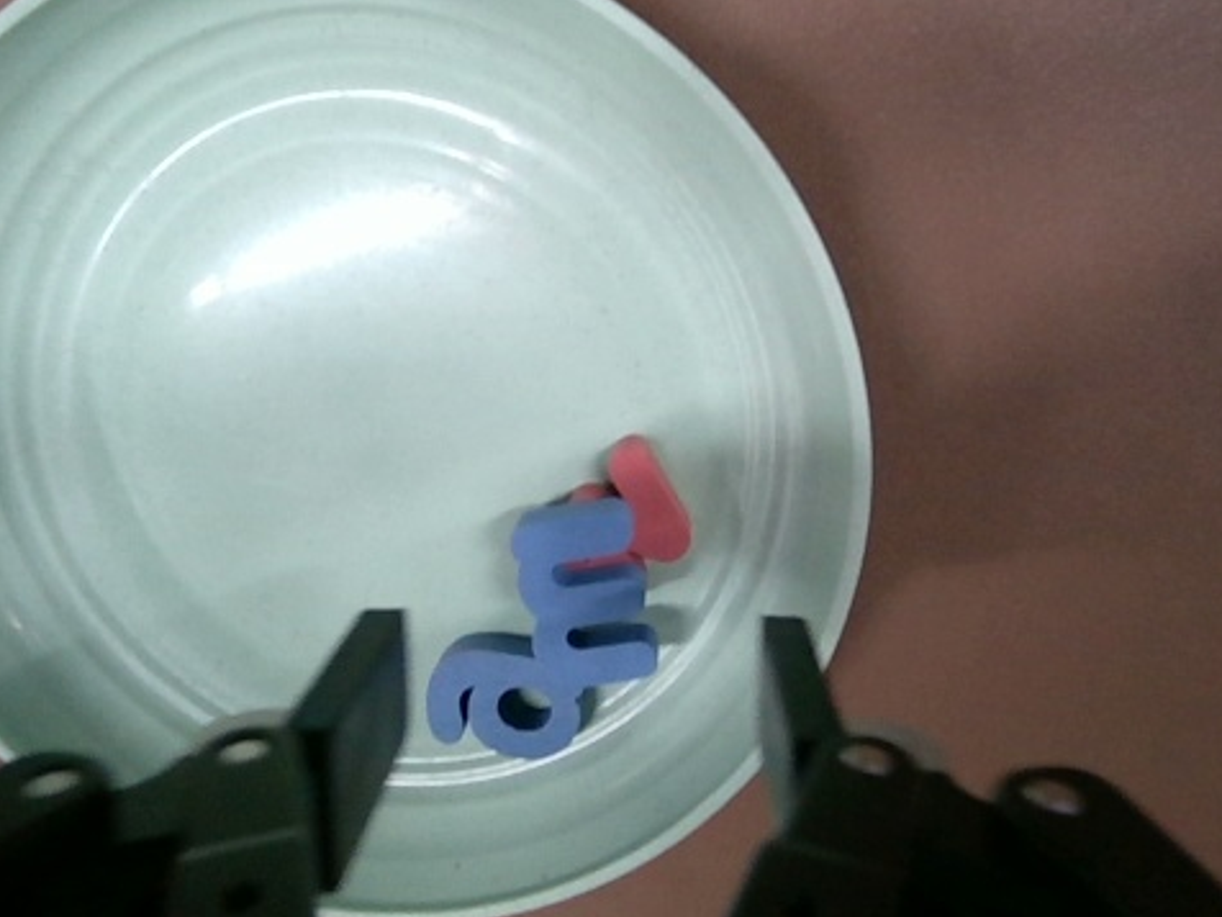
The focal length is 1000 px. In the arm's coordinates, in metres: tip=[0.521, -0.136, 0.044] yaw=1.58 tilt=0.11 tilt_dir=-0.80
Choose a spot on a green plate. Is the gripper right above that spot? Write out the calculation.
Green plate: at (124, 152)
Going straight down, the gripper lands at: (606, 604)
Gap right in the picture ≈ -0.095 m
Gap up in the picture ≈ 0.091 m
Picture right, in the arm's axes = (cos(yaw), sin(yaw)) = (cos(1.58), sin(1.58)) = (-0.009, 1.000)
Picture up, in the arm's axes = (-sin(yaw), cos(yaw)) = (-1.000, -0.009)
Move = gap right · picture right + gap up · picture up = -0.095 · (-0.009, 1.000) + 0.091 · (-1.000, -0.009) = (-0.090, -0.096) m
Goal = tip + move = (0.521, -0.136) + (-0.090, -0.096) = (0.431, -0.232) m
Length of the move = √((-0.090)² + (-0.096)²) = 0.132 m
Lined up (within 0.02 m)? 0.132 ≥ 0.02, so no
